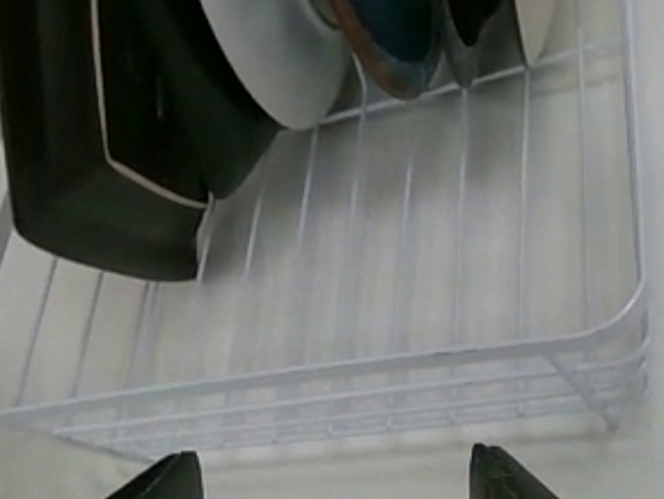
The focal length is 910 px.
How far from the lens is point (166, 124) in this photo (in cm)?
43.2

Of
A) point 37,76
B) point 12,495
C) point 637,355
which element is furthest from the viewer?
point 12,495

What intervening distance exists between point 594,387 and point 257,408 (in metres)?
0.155

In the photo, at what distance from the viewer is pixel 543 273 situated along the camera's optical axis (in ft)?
1.367

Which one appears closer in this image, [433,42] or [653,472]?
[653,472]

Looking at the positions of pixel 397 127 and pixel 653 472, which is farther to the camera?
pixel 397 127

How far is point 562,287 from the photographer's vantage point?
1.339 ft

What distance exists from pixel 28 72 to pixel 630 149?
0.869 ft

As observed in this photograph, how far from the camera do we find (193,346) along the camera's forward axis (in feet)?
1.634

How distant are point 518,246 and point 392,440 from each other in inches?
4.31

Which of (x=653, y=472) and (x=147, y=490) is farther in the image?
(x=653, y=472)

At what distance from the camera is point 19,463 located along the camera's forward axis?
1.687 ft

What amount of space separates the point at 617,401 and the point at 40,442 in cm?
32.5

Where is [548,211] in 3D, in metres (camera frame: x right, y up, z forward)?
(0.104, 0.017, 0.434)

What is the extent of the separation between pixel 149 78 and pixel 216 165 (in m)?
0.052

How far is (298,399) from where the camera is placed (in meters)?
0.413

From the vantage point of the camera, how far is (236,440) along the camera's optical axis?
44.7cm

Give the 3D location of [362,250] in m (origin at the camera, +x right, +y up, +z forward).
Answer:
(0.016, -0.001, 0.478)

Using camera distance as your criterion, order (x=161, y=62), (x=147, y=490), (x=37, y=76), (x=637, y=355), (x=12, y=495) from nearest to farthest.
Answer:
(x=147, y=490) < (x=637, y=355) < (x=37, y=76) < (x=161, y=62) < (x=12, y=495)

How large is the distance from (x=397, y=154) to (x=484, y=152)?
0.171 feet

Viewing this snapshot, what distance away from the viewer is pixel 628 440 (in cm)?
35.3

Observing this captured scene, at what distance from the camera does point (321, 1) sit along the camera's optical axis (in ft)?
1.373

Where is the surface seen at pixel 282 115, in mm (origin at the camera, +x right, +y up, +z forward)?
(-23, 63, 442)
